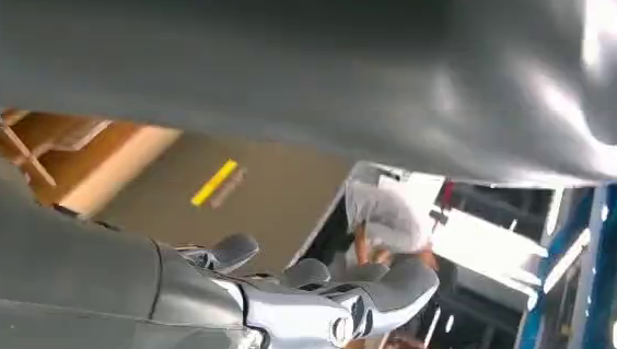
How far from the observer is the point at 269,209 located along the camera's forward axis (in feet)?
1.642

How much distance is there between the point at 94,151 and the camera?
33.2 centimetres

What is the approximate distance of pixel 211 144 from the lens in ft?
1.948

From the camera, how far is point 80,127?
31.4 centimetres

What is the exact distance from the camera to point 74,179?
1.052 ft

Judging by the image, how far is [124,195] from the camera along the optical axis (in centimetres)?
55.1

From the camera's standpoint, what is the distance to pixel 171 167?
573 millimetres

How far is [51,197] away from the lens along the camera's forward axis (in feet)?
1.024

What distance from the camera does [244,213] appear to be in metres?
0.501

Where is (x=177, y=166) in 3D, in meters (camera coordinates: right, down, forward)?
(-0.158, -0.010, 0.573)

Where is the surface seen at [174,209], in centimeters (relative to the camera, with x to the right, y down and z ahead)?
(-14.8, 3.8, 52.3)

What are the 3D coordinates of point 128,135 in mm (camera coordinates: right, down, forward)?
(-133, -29, 347)
